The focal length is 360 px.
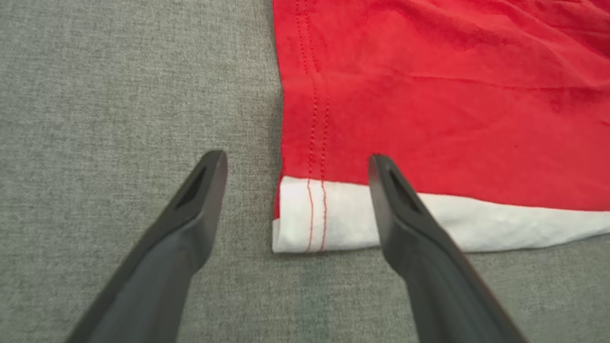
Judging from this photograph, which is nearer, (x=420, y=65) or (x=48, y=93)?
(x=48, y=93)

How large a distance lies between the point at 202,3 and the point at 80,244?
11.6 centimetres

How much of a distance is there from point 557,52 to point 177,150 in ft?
0.721

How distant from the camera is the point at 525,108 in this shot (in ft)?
0.606

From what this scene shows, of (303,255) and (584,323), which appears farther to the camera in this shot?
(584,323)

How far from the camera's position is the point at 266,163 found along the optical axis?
0.449 ft

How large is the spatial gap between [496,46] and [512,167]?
0.222 ft

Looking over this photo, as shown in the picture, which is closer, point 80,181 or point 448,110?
point 80,181

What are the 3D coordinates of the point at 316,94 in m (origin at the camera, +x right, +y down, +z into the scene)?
(0.005, -0.030, 0.140)

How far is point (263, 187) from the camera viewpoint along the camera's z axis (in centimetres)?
13.3

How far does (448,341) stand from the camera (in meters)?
0.067

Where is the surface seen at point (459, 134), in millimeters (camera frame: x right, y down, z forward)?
(70, -17, 165)

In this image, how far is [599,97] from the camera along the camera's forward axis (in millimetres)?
201

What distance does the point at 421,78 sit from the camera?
0.165 m

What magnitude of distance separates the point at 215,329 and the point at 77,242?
0.051 m

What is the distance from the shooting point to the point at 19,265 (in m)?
0.101

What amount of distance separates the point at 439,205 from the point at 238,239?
0.080 meters

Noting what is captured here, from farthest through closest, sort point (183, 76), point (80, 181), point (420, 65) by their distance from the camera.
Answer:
point (420, 65) → point (183, 76) → point (80, 181)

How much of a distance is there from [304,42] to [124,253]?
11.3 centimetres

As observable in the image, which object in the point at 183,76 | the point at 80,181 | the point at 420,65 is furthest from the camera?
the point at 420,65

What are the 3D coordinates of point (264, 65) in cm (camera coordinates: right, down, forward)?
(-1.8, -4.7, 15.5)

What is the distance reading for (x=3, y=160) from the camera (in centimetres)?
10.8

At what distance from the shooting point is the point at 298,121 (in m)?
0.136
